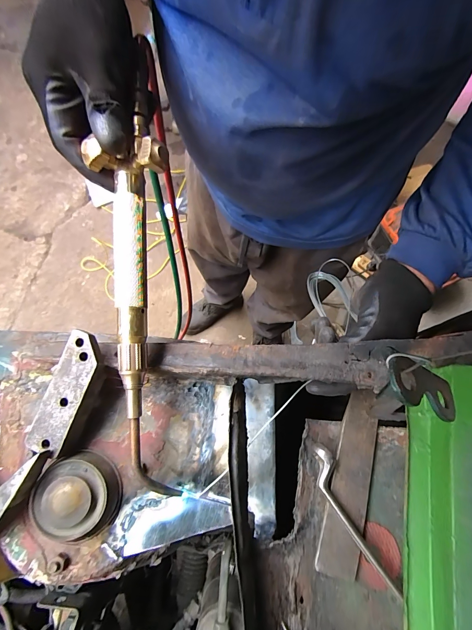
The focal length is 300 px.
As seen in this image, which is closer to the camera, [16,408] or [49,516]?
[49,516]

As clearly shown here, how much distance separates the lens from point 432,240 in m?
0.297

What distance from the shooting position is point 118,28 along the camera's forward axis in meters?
0.264

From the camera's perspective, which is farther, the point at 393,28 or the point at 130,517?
the point at 130,517

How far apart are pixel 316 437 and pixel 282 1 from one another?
37.7 centimetres

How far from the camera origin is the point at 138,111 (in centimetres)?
28.5

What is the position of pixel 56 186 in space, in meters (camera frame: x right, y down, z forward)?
(-0.976, -0.690, 1.744)

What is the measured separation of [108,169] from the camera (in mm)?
285

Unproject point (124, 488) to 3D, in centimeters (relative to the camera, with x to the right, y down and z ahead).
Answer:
(-10.7, 16.8, 28.5)

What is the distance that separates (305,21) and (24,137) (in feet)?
7.791

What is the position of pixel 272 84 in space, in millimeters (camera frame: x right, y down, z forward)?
(33, -199, 276)

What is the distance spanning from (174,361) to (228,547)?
23.1 cm

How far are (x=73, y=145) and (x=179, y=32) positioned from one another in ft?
0.450

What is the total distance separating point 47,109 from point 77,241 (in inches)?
58.96

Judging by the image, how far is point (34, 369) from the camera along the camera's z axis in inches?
12.57

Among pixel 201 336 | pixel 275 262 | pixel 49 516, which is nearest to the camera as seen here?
pixel 49 516

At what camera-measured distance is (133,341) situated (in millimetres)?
270

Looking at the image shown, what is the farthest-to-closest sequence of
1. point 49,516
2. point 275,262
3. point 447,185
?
point 275,262 → point 447,185 → point 49,516

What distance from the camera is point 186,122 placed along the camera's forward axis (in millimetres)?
354

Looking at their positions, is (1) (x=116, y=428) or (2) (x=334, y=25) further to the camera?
(1) (x=116, y=428)

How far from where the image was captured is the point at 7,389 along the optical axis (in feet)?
1.026

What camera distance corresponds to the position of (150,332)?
53.11 inches

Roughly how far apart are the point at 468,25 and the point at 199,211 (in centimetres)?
55.1
